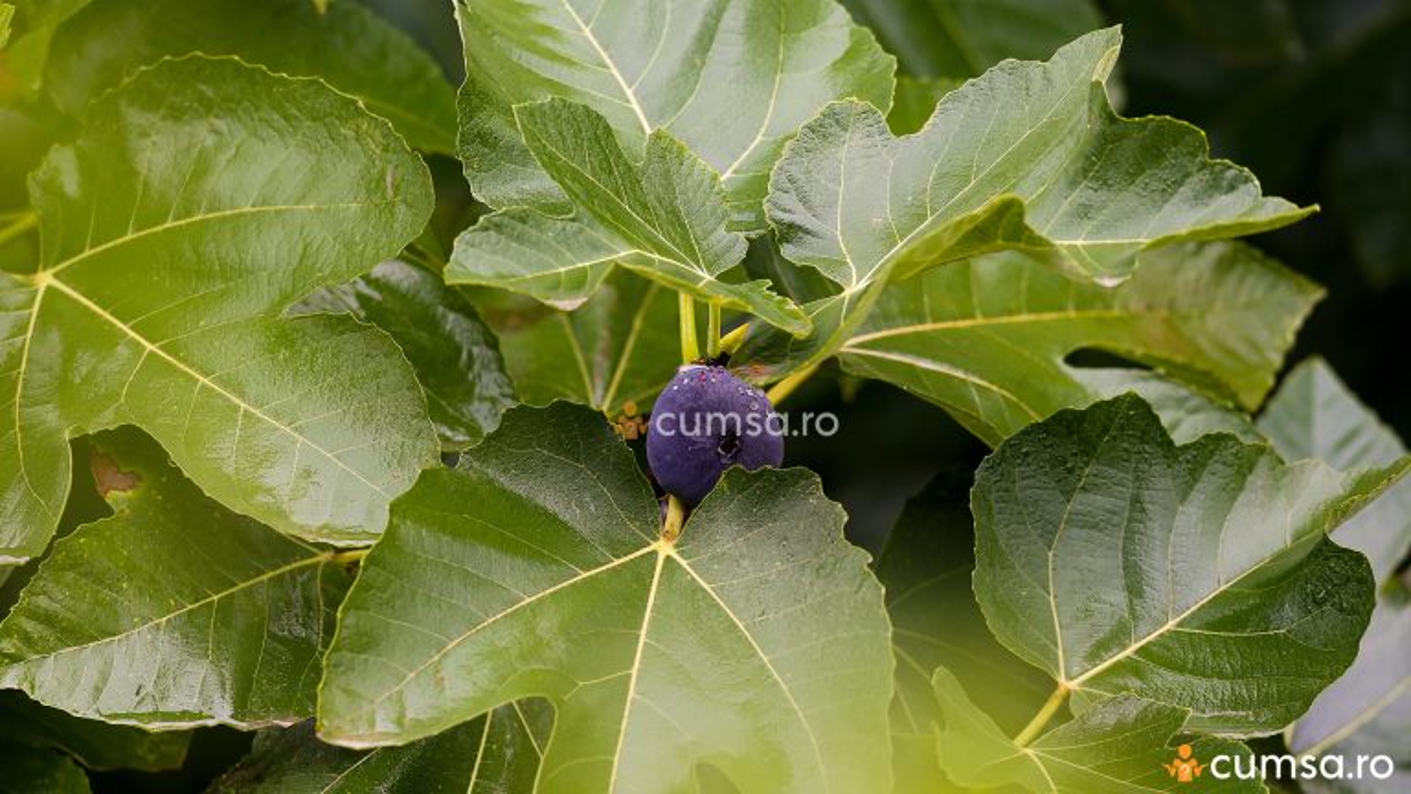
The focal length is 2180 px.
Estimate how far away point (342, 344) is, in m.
0.675
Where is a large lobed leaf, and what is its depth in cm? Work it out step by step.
Location: (1002, 184)
Edges: (770, 214), (1307, 210)
Apparent size = sqrt((1307 - 770)^2 + (214 - 210)^2) = 537 px
Real size: about 16.9 cm
Depth = focal length * real size / apparent size = 2180 * 16.9 / 537 = 68.6 cm
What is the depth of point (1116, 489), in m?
0.719
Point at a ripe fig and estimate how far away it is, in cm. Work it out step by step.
Location: (710, 431)
Edges: (649, 464), (768, 399)
Apparent size = sqrt((768 - 649)^2 + (464 - 399)^2) = 136 px
Real size: about 4.2 cm
Depth = focal length * real size / apparent size = 2180 * 4.2 / 136 = 67.3 cm
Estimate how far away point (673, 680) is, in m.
0.632
